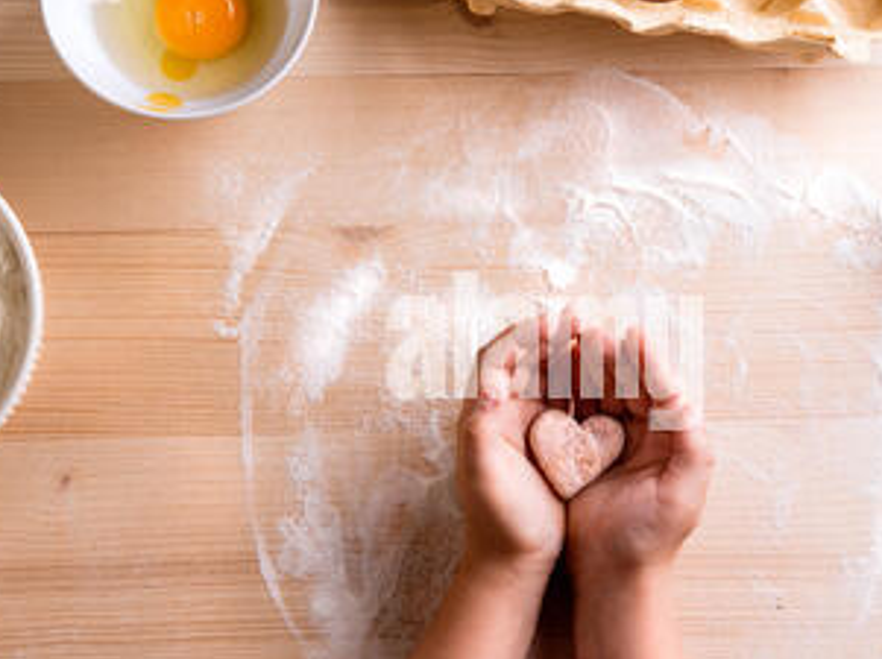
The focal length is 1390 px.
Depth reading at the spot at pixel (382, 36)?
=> Approximately 615 millimetres
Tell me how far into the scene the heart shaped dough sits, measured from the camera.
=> Approximately 600 millimetres
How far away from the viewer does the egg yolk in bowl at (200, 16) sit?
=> Approximately 578 millimetres
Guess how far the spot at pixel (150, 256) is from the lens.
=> Approximately 608 millimetres
